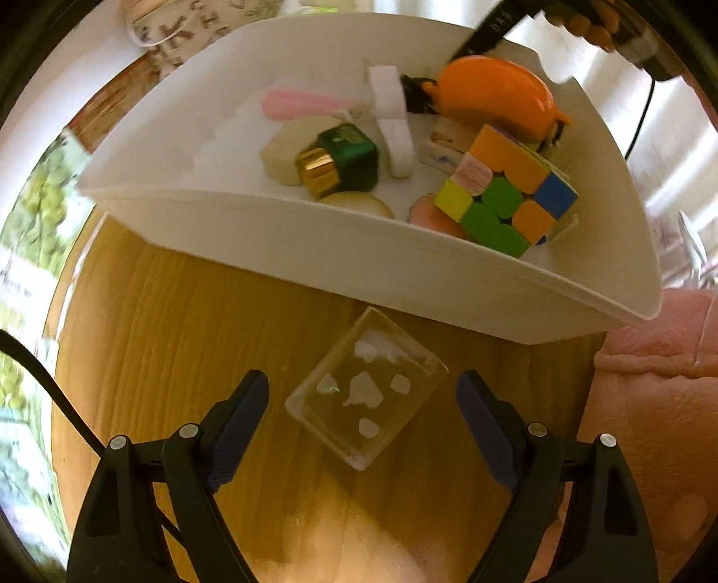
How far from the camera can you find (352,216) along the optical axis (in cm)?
6.5

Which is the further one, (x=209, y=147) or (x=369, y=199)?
(x=209, y=147)

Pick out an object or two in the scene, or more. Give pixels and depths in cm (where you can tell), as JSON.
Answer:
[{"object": "white bin", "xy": [340, 250], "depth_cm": 8.9}, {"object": "orange reel", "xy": [493, 96], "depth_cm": 10.2}, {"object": "green bottle", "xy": [343, 159], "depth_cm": 14.0}, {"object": "clear plastic block", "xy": [366, 388]}, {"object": "colour cube", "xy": [507, 191], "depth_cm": 11.0}]

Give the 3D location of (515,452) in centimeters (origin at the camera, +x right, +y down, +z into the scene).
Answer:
(4.5, 4.4, 6.2)

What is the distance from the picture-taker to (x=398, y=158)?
15.5 cm

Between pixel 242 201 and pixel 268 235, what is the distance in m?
0.02

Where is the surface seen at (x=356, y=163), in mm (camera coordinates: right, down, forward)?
(-2, -77, 143)

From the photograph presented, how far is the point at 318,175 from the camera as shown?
0.14 metres

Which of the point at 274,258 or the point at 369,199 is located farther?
the point at 369,199

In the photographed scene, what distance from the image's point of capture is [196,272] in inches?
6.49

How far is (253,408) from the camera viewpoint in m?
0.09

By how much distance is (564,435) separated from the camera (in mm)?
125

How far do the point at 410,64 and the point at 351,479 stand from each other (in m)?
0.33

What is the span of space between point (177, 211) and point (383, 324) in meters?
0.12

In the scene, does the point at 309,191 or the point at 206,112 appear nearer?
the point at 309,191

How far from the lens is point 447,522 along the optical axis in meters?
0.11

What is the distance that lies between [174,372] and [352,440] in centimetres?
11.9

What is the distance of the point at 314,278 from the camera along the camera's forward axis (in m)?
0.13
